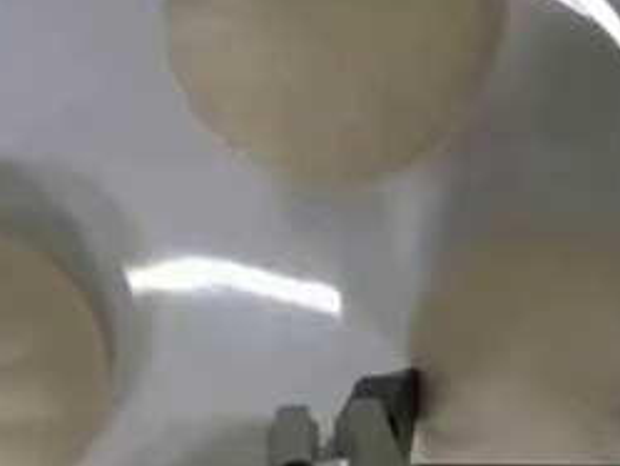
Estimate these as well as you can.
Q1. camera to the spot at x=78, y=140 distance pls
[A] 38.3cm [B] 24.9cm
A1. [B]

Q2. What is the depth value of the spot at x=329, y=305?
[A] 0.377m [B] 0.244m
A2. [B]

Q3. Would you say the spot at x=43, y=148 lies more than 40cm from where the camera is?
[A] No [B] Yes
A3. [A]

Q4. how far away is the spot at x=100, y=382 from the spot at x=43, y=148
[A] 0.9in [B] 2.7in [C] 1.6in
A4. [B]

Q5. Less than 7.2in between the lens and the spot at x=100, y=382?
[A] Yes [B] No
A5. [B]

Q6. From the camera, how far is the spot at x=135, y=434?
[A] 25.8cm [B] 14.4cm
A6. [A]

